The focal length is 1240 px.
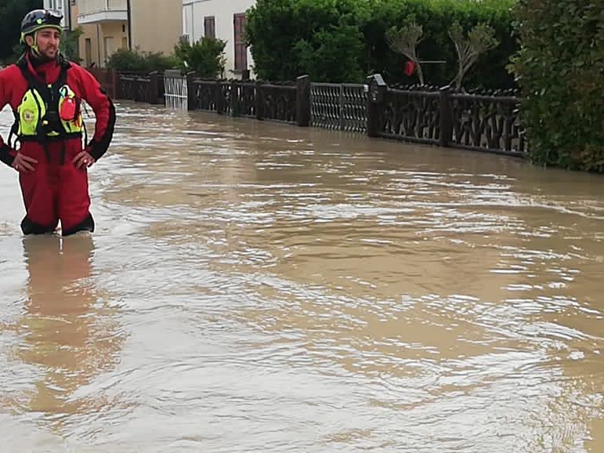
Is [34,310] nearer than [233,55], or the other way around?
[34,310]

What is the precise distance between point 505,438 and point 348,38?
20.9 meters

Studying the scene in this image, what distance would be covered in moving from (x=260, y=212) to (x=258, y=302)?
4.19m

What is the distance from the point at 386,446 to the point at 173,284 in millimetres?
3487

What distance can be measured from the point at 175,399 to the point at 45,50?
14.4ft

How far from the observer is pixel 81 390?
547 cm

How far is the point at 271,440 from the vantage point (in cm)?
471

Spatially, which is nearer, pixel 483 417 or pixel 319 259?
pixel 483 417

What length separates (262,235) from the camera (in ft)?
32.9

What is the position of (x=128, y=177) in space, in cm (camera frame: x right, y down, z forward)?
(-206, -58, 1487)

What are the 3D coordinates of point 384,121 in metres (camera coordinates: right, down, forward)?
(1.39, -1.76, 20.77)

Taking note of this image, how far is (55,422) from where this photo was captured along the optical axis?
502 cm

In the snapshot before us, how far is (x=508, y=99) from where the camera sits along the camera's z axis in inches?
653

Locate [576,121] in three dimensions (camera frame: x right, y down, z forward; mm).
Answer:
(3141, -1195, 14010)

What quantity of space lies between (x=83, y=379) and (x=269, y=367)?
0.85 metres

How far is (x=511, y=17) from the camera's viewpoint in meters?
15.1

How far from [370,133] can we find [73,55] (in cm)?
3271

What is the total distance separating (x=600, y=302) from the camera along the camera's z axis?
7168 mm

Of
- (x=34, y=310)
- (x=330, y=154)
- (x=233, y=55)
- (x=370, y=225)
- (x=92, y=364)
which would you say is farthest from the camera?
(x=233, y=55)

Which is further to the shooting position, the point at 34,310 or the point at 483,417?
the point at 34,310

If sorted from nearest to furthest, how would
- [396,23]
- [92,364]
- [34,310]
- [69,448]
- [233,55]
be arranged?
[69,448], [92,364], [34,310], [396,23], [233,55]

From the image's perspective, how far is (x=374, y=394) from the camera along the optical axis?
5310 mm

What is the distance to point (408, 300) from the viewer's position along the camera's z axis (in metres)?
7.30
